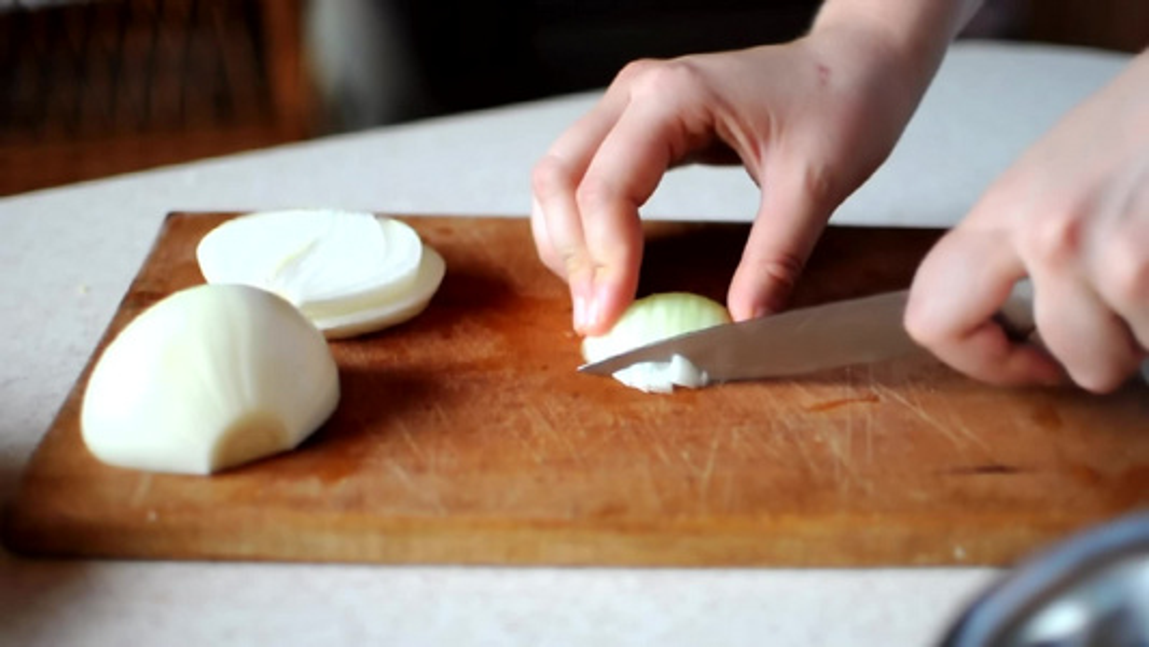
- how wide the peeled white onion at (208, 382) is? Reply in plain English.
- 3.0 in or so.
